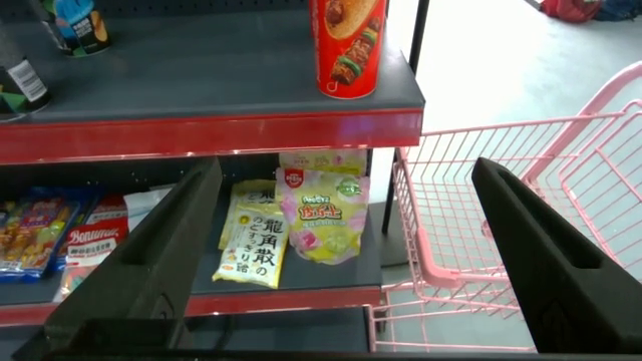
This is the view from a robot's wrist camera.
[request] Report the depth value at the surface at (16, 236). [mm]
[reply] It's about 690 millimetres away.
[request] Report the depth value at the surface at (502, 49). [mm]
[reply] It's about 2373 millimetres away.
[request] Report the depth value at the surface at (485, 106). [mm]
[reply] It's about 1970 millimetres away.
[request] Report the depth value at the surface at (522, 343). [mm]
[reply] It's about 1032 millimetres away.
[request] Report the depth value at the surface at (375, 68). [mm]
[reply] It's about 335 millimetres away.
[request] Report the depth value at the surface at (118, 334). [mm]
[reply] It's about 62 millimetres away.
